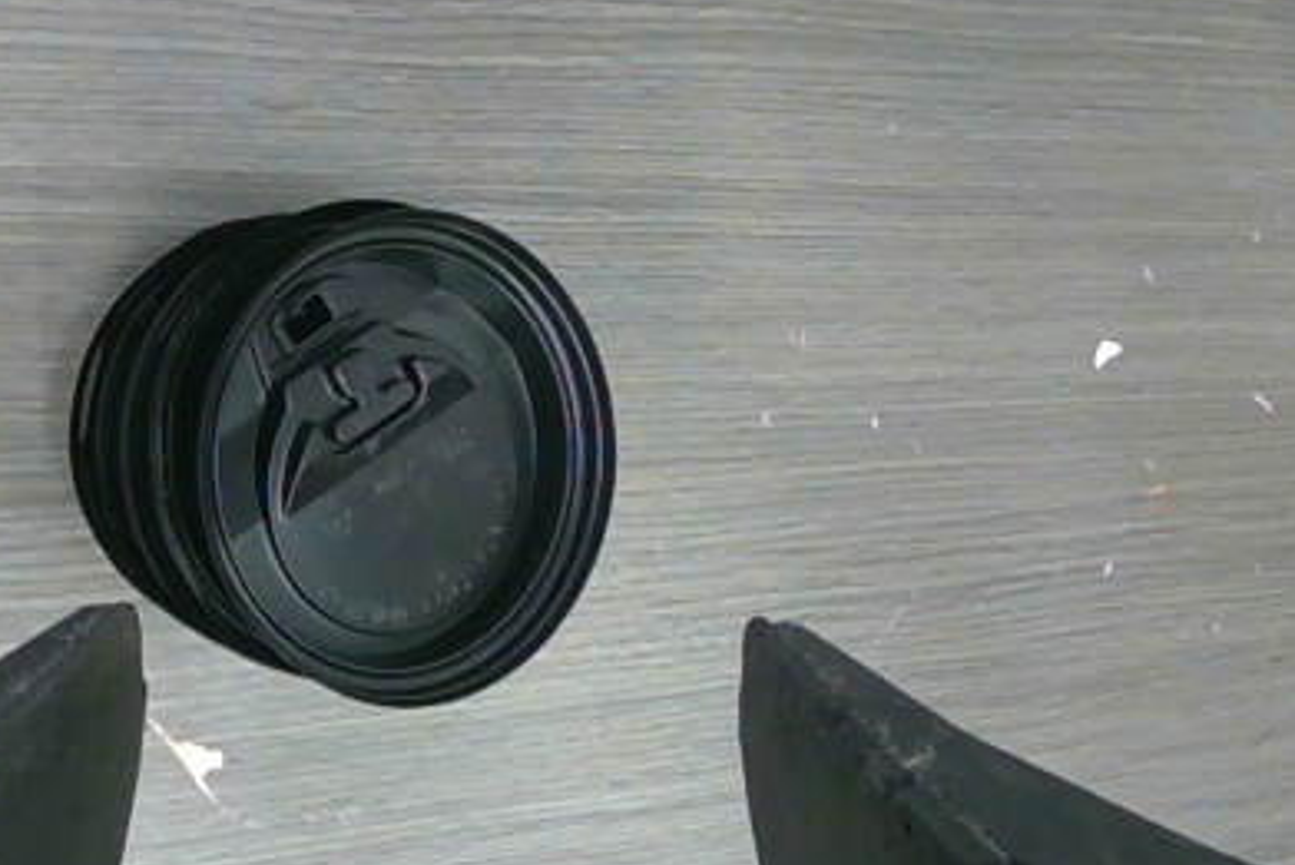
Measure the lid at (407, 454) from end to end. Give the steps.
True size ≈ 9.3 cm
Endpoints: (407, 210), (407, 704)
Apparent size = 704 - 210 = 494 px
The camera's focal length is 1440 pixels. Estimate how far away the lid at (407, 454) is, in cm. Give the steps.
Depth = focal length * true size / apparent size = 1440 * 9.3 / 494 = 27.1 cm
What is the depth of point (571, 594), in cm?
28.8
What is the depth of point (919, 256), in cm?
38.8
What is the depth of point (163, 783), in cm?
32.4
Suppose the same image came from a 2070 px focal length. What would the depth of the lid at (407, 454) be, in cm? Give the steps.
Depth = focal length * true size / apparent size = 2070 * 9.3 / 494 = 39.0 cm
